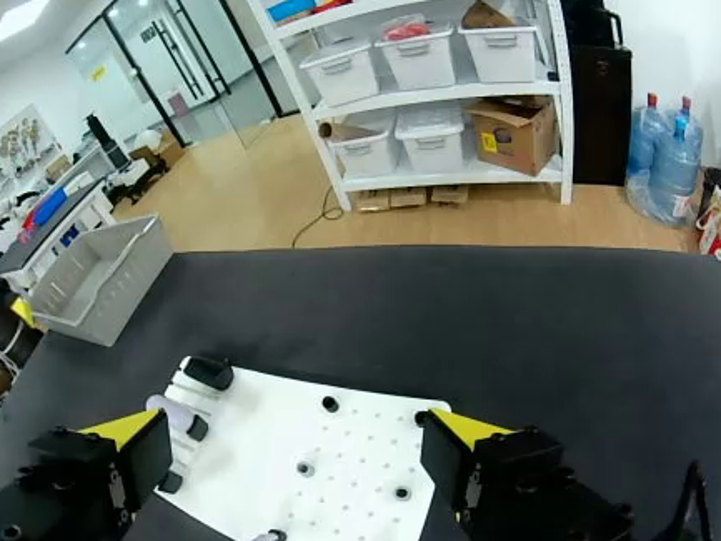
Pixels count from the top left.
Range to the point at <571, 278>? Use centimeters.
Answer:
About 31.0 centimeters
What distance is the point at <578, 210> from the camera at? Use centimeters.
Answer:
About 142.1 centimeters
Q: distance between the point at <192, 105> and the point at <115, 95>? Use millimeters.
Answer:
About 1179 millimeters
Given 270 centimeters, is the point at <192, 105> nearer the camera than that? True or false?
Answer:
False
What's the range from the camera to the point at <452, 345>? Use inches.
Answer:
About 11.9 inches
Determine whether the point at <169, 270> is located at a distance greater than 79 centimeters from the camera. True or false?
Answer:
False
